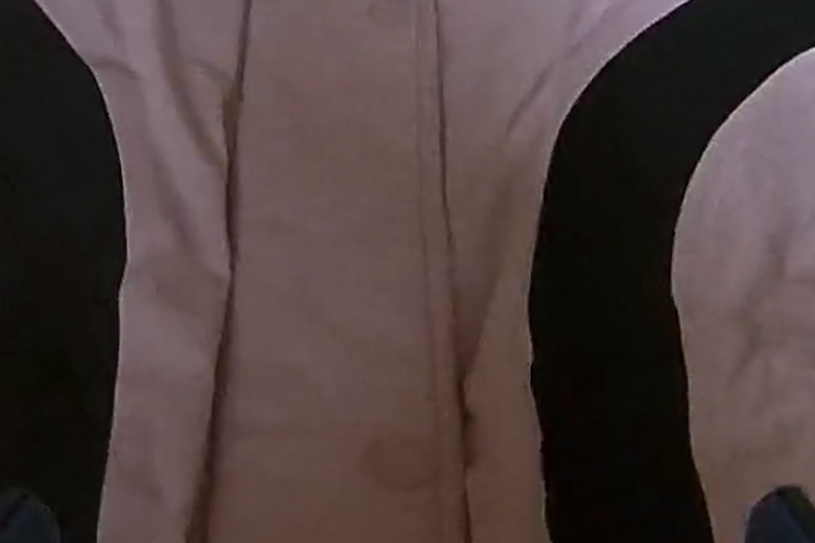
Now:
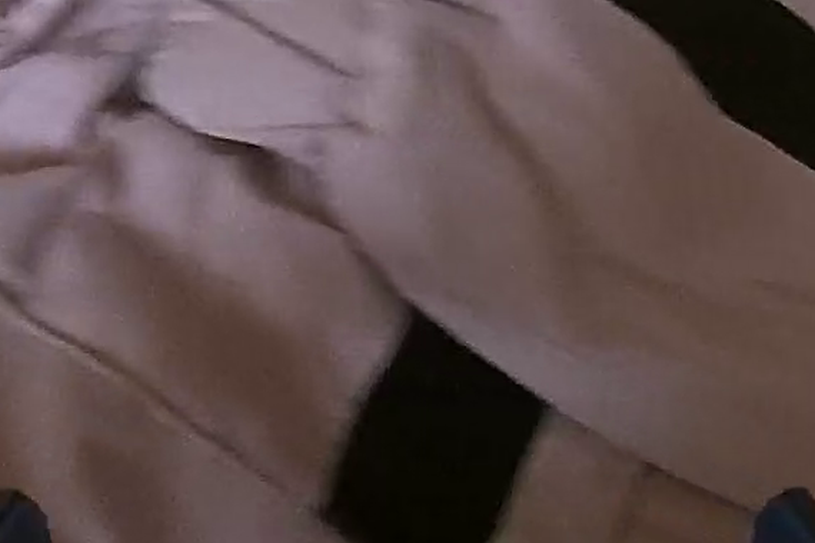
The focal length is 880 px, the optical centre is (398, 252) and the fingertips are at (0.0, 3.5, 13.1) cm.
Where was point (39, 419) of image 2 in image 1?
out of view
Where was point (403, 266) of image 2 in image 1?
out of view
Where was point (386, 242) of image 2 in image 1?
out of view
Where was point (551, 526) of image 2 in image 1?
[148, 469]
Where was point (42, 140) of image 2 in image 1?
out of view
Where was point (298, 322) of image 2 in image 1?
out of view
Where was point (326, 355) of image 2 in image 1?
out of view
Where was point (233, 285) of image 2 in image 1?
out of view
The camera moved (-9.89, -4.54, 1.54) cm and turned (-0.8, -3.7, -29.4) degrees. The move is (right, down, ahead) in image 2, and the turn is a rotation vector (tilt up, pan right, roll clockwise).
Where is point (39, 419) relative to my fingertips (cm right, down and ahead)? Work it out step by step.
Match in image 1: out of view, so can't triangulate
Depth: about 14.0 cm
Right of the camera: about -6.2 cm
Down from the camera: about 2.9 cm
Offset = (right, down, depth) - fingertips = (-6.2, 2.9, 14.0) - (0.0, 3.5, 13.1) = (-6.2, -0.6, 0.9) cm
Between the fingers? no
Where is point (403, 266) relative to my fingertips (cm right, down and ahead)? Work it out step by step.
Match in image 1: out of view, so can't triangulate
Depth: about 18.9 cm
Right of the camera = (x - centre x) * depth / focal length = (403 - 398) * 18.9 / 880 = 0.1 cm
Down from the camera = (y - centre y) * depth / focal length = (266 - 252) * 18.9 / 880 = 0.3 cm
Offset = (right, down, depth) - fingertips = (0.1, 0.3, 18.9) - (0.0, 3.5, 13.1) = (0.1, -3.2, 5.8) cm
Between the fingers? no
